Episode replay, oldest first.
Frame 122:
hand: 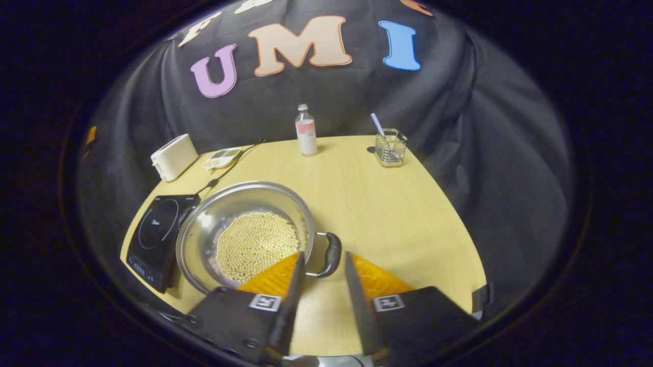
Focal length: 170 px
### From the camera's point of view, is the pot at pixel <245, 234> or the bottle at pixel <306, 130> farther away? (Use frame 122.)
The bottle

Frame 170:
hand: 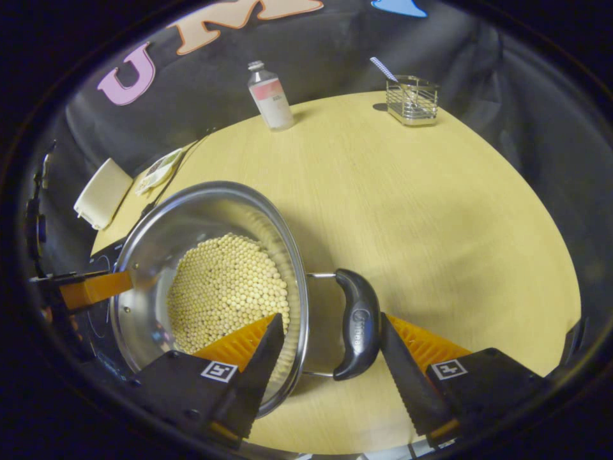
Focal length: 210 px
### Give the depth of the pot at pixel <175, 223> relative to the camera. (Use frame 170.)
Approximately 213 mm

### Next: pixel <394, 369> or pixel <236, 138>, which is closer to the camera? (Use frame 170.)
Pixel <394, 369>

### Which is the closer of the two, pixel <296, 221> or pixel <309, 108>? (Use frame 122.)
Pixel <296, 221>

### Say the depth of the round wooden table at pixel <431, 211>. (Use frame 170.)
Approximately 192 mm

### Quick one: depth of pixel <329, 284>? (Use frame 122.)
Approximately 214 mm

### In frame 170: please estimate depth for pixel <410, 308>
Approximately 146 mm

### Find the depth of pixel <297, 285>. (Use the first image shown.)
Approximately 87 mm

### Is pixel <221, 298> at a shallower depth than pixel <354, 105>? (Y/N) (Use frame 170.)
Y

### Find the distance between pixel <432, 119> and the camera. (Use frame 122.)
Approximately 566 mm

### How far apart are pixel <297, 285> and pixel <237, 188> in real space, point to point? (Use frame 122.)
Approximately 276 mm

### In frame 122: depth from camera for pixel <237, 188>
Approximately 299 mm

